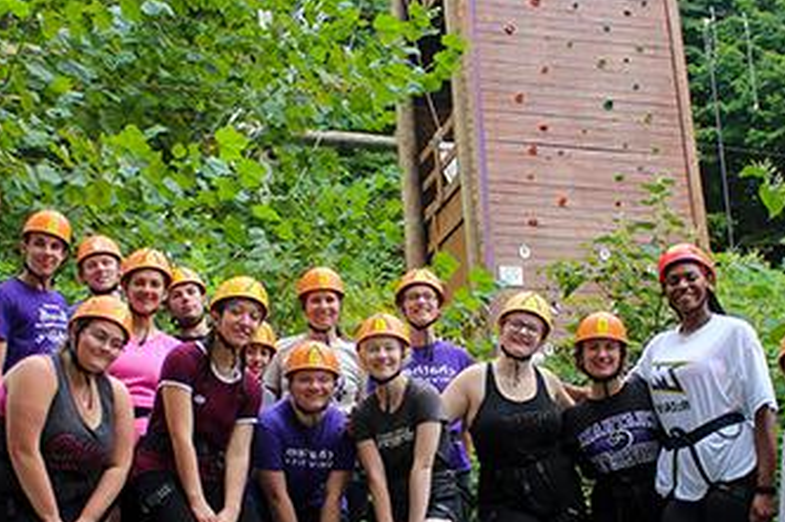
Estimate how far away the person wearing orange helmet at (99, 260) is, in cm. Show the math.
Opposite edges: (98, 233), (98, 295)
Physical size: about 29.7 cm
Apparent size = 295 - 233 = 62 px
Focal length: about 1340 px
Depth = focal length * physical size / apparent size = 1340 * 29.7 / 62 = 641.9 cm
